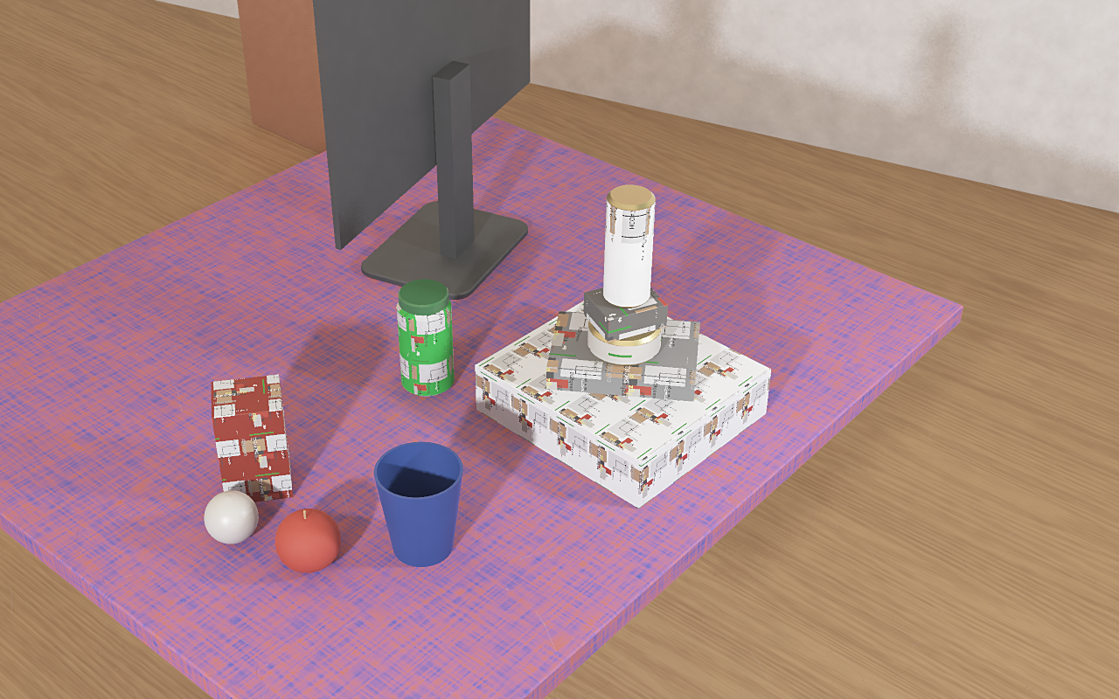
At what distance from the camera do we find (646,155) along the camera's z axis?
12.776ft

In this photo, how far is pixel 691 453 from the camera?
1625 millimetres

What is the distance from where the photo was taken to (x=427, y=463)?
1.519m

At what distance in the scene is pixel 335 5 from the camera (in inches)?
62.55

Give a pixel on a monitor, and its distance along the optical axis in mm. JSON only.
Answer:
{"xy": [416, 121], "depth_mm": 1836}

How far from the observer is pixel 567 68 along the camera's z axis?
13.708 ft

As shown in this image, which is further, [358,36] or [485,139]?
[485,139]

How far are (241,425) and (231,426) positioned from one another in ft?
0.036

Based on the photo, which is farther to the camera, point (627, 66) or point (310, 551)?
point (627, 66)

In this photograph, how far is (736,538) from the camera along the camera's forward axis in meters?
2.662

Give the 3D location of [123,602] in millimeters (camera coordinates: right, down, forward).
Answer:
(-446, 259, 1462)

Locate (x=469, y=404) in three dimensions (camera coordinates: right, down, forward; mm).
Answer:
(-110, 66, 1738)

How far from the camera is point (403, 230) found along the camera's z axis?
2.052 m

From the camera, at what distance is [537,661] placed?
1.403 metres

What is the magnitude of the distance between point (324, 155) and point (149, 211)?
1522 mm

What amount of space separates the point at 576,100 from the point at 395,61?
96.98 inches

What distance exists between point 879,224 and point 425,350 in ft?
7.088

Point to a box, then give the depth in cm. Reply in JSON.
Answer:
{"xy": [618, 425], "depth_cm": 159.8}

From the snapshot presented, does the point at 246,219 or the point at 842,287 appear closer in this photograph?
the point at 842,287
